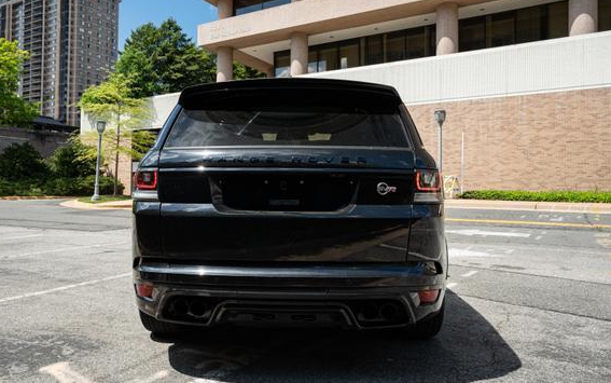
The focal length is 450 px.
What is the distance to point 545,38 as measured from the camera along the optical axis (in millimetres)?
25336

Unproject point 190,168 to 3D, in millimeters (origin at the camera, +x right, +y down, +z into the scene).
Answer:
(-666, -131, 2581)

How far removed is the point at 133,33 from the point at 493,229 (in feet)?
150

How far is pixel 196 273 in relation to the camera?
2.48m

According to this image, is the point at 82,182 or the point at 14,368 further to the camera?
the point at 82,182

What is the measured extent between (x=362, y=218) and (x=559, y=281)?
4331 mm

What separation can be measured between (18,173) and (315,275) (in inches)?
1431

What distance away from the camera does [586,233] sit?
10.7 m

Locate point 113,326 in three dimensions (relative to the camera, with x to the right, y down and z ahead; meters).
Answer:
(-1.57, 1.10, 3.67)

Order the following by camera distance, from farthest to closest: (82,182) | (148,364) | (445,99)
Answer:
(82,182)
(445,99)
(148,364)

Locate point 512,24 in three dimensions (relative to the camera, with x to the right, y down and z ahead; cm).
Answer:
(1195, -966, 2609)

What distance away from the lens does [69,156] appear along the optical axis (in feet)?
107

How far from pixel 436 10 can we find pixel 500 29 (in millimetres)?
4409

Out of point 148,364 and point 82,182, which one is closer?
point 148,364

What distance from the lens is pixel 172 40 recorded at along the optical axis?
46.7 m

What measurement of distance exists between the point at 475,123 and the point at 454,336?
2042 centimetres

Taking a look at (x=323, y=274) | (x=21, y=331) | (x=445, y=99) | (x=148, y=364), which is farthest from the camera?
(x=445, y=99)

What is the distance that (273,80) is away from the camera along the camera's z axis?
285cm

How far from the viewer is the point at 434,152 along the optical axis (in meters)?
23.1

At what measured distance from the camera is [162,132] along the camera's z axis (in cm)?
286

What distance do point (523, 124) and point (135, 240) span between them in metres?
21.7

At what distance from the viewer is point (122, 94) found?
29596mm

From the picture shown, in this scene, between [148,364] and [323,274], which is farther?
[148,364]
